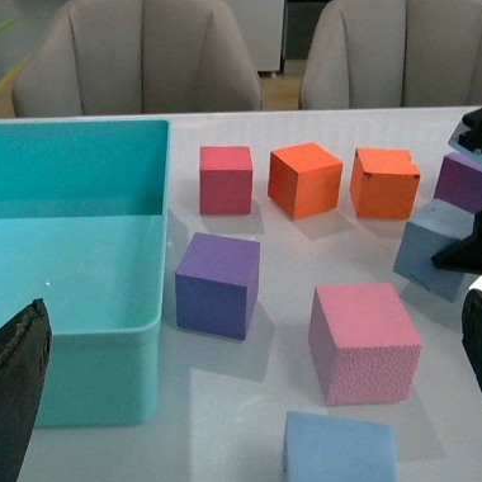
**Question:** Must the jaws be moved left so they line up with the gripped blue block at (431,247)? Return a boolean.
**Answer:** false

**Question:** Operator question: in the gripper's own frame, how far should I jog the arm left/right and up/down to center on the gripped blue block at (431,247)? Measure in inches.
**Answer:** 8 in to the right; 8 in down

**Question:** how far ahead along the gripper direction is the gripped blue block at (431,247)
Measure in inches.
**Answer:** 11 in

